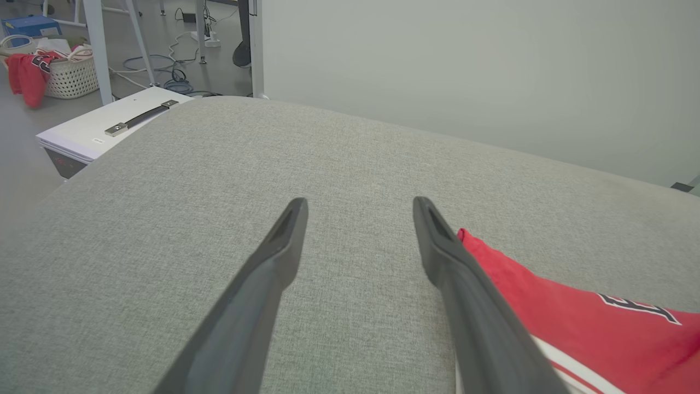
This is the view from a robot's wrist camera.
Operator: How far off is the spot at x=319, y=270 from whoever took this picture?
Robot: 21.3 centimeters
Operator: Need to know if the spot at x=588, y=335 is further from the camera than the spot at x=474, y=184.
Robot: No
Operator: The spot at x=211, y=177 farther than the spot at x=325, y=321 by?
Robot: 8.6 centimeters
Operator: How far away does the spot at x=595, y=319 sit from the point where this was shot?
Robot: 20.4 centimeters
Operator: What's the depth to the spot at x=297, y=22?
Robot: 57.2 centimeters
Operator: Estimate the true distance between the spot at x=325, y=321 and the spot at x=474, y=184.
Robot: 24.3 centimeters
